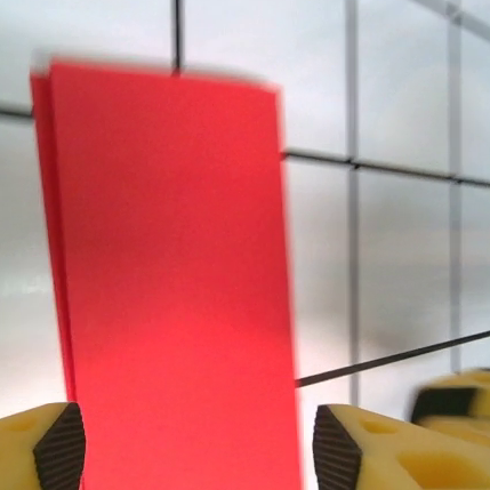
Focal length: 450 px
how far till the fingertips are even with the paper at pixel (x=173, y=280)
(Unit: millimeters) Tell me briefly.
That'd be 73 millimetres.
